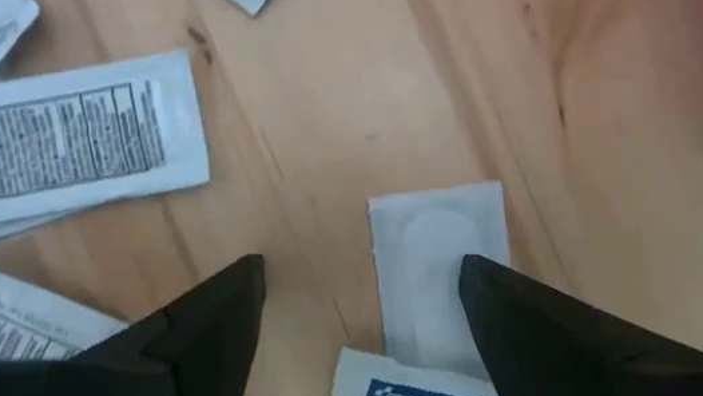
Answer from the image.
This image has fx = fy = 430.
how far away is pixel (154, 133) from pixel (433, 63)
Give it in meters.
The estimated distance from pixel (154, 133) to pixel (433, 63) is 0.060 meters.
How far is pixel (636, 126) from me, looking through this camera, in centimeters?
Pixel (636, 126) has a depth from the camera of 9.7 centimeters.
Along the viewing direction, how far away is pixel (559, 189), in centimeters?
Pixel (559, 189) is at a depth of 9.6 centimeters.
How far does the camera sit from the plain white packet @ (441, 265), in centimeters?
In this image, the depth of the plain white packet @ (441, 265) is roughly 9.5 centimeters.
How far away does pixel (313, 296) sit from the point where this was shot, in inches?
Measured from the camera, pixel (313, 296) is 3.7 inches away.
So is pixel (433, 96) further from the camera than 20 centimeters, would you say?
no
